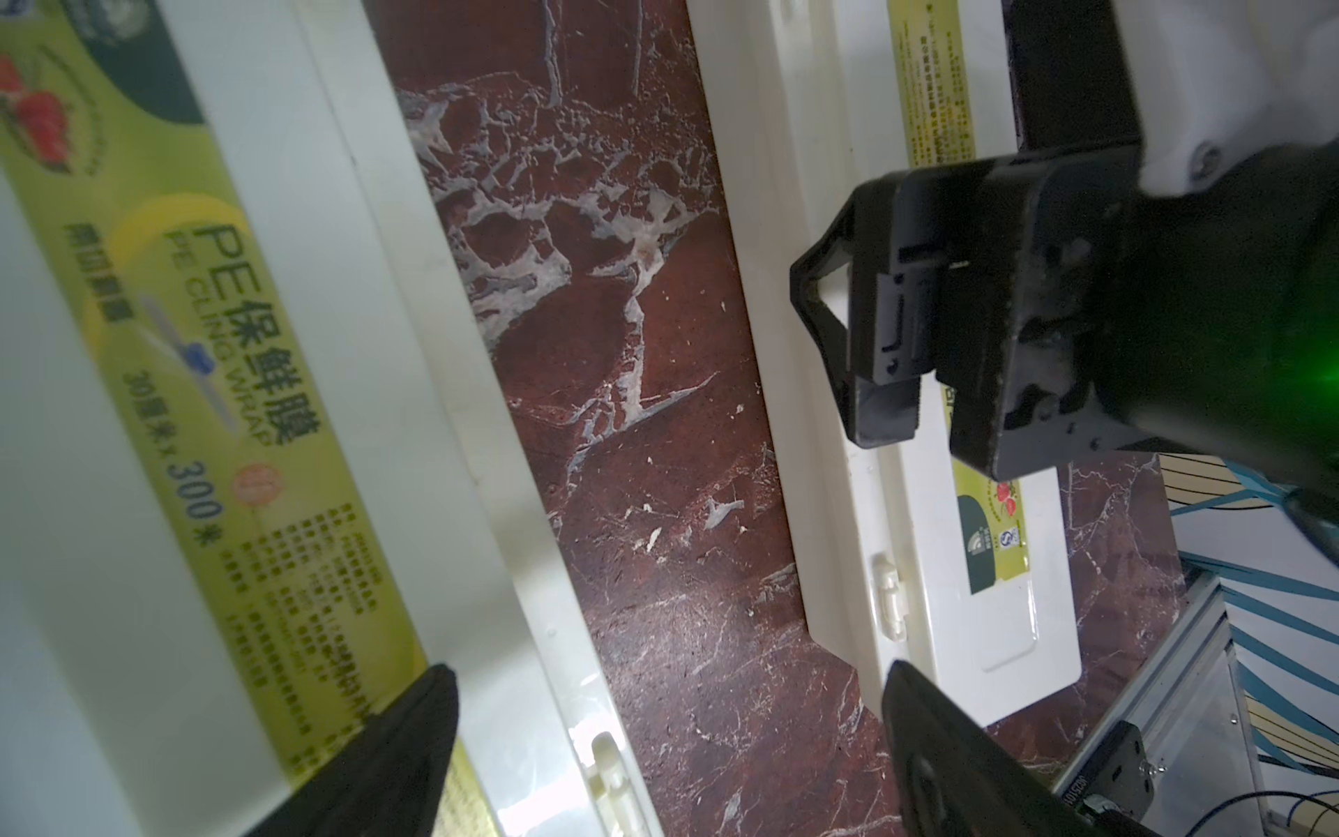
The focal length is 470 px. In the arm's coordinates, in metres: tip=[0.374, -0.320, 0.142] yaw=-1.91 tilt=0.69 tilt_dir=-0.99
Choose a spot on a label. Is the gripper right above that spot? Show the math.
Label: pixel (248, 515)
Where the gripper would land: (614, 628)
Error right in the image ≈ -0.076 m
Error up in the image ≈ 0.033 m
Image right, in the arm's axes = (cos(yaw), sin(yaw)) = (cos(-1.91), sin(-1.91)) = (-0.333, -0.943)
Image up, in the arm's axes = (-sin(yaw), cos(yaw)) = (0.943, -0.333)
Move = error right · image right + error up · image up = -0.076 · (-0.333, -0.943) + 0.033 · (0.943, -0.333) = (0.056, 0.061) m
Goal = tip + move = (0.374, -0.320) + (0.056, 0.061) = (0.430, -0.259) m
Length of the move = √(0.056² + 0.061²) = 0.083 m
Lined up (within 0.02 m)? 0.083 ≥ 0.02, so no
